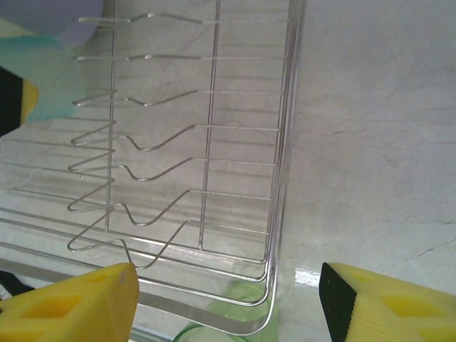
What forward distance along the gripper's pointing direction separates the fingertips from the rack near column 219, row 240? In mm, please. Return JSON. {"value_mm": 160}
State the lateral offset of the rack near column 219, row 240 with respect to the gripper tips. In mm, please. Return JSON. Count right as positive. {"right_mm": -8}
